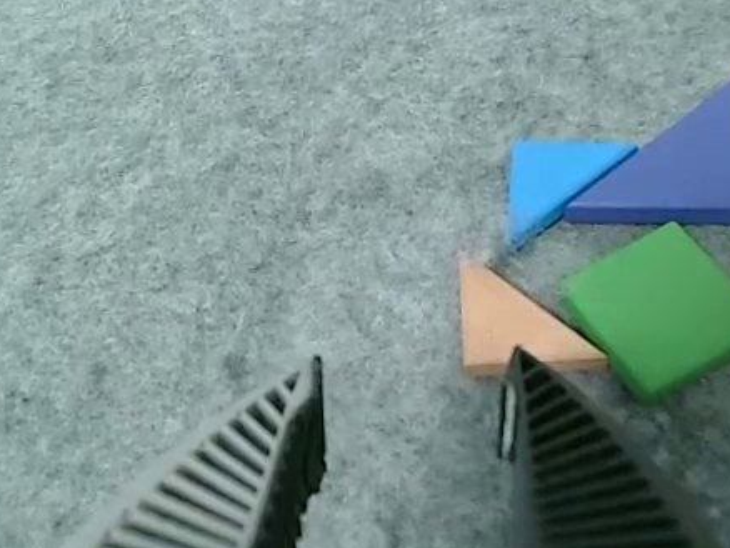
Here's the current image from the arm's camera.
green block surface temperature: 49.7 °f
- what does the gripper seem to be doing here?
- it looks like it's getting ready to pick up or arrange the coloured shape pieces.
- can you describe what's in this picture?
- a gripper with two ribbed, dark fingers reaches in from the bottom over a grey, felt-like surface. on the right there are four flat coloured pieces: a light blue triangle, a darker blue piece cut off by the edge, a tan triangle and a green square. the left side of the surface is empty.
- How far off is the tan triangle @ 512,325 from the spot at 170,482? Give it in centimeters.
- roughly 10.0 cm
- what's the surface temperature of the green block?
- the green block's surface temperature is 49.7 °f.
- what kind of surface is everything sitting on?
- a grey, fuzzy felt-like surface
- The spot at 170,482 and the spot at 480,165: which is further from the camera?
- the spot at 480,165
